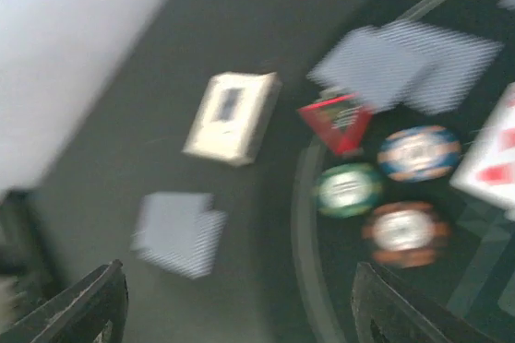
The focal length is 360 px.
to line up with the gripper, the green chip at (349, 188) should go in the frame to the left.
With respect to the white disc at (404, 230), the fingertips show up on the left side of the frame.
